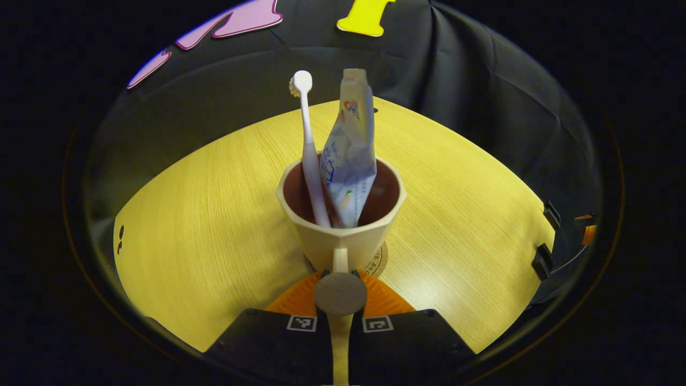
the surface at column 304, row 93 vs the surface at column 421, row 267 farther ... surface at column 421, row 267
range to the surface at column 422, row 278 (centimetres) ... 15.0
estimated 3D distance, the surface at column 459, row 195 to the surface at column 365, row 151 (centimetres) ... 21.2
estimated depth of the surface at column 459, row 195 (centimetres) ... 21.8
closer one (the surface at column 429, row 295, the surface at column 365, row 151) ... surface at column 365, row 151
